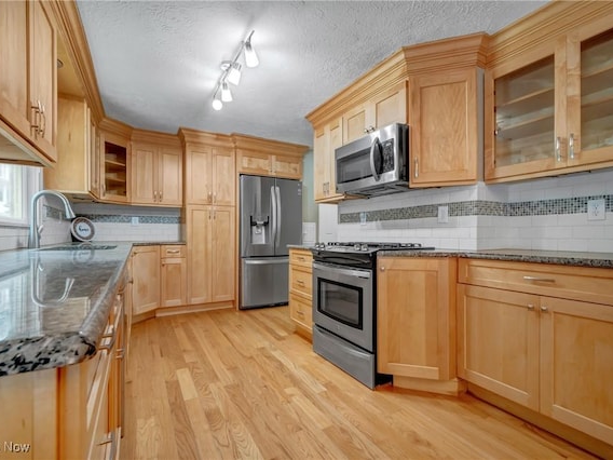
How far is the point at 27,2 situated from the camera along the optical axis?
4.15 ft

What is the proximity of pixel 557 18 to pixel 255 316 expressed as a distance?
11.9 ft

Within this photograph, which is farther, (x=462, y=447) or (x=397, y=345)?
(x=397, y=345)

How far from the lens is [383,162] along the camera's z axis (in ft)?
7.59

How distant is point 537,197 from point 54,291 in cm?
256

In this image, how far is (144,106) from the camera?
3.14m

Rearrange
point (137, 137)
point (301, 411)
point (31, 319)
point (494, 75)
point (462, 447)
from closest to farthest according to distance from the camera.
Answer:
point (31, 319)
point (462, 447)
point (301, 411)
point (494, 75)
point (137, 137)

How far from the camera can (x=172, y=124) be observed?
145 inches

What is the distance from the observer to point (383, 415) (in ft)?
5.68

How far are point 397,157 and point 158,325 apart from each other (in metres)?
2.99

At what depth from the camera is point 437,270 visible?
1.90 metres

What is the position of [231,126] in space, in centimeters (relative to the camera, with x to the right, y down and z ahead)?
(-89, -122, 377)

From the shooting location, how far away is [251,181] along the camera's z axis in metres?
4.16

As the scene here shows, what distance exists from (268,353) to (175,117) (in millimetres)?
2622

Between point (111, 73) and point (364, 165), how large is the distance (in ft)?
6.94

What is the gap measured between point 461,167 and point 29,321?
2.28 metres

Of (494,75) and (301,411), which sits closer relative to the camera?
(301,411)

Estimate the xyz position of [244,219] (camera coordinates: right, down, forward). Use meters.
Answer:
(-0.81, -0.13, 4.13)

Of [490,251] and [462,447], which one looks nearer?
[462,447]

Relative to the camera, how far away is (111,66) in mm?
2411

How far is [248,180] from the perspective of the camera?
13.6 ft

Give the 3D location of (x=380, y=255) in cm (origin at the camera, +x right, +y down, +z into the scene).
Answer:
(48, 16, 203)

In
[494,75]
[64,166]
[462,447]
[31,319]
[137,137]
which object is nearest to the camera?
[31,319]
